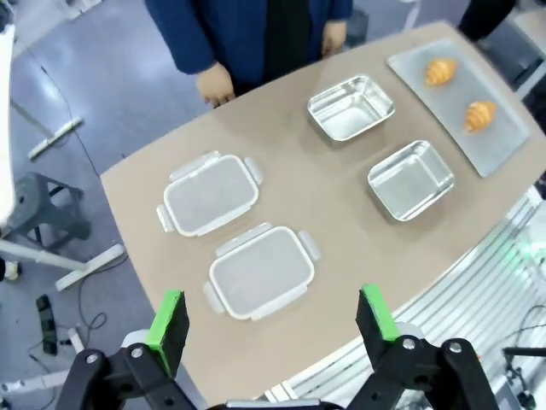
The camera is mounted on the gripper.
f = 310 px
d_depth(the point at (101, 87), the lids at (261, 268)) = 1.3 m
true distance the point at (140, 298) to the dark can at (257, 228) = No dark can in this image
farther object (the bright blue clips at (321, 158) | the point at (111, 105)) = No bright blue clips visible
the point at (55, 86) range from camera = 1.9 m
